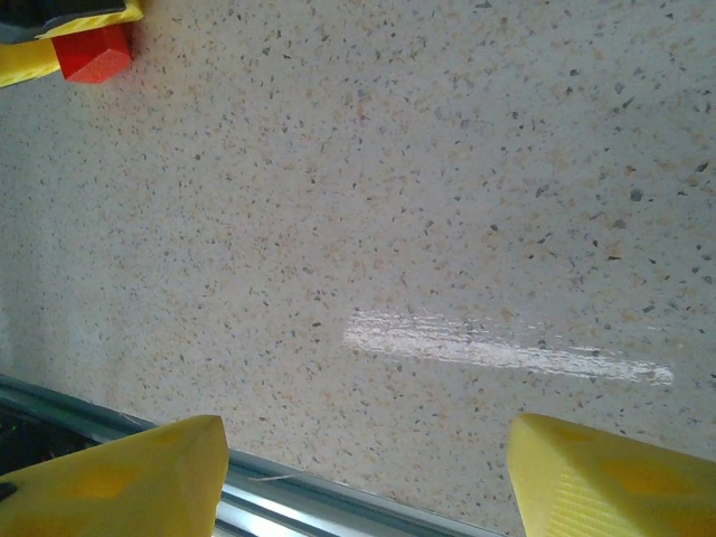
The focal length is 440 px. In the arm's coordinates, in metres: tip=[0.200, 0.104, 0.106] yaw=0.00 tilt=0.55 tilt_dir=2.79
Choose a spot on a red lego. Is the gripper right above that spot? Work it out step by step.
Red lego: pixel (93, 55)
Spot straight below the gripper: (488, 299)
Offset right in the image ~ -0.205 m
Offset up in the image ~ 0.108 m
Image right, in the arm's axes = (cos(yaw), sin(yaw)) = (cos(0.00), sin(0.00)) = (1.000, 0.000)
Image up, in the arm's axes = (-sin(yaw), cos(yaw)) = (0.000, 1.000)
Move = offset right * image right + offset up * image up = -0.205 * (1.000, 0.000) + 0.108 * (0.000, 1.000) = (-0.205, 0.108) m
Goal = tip + move = (0.200, 0.104) + (-0.205, 0.108) = (-0.005, 0.212) m
Length of the move = sqrt((-0.205)**2 + 0.108**2) = 0.232 m
Lined up (within 0.02 m)? 0.232 >= 0.02, so no
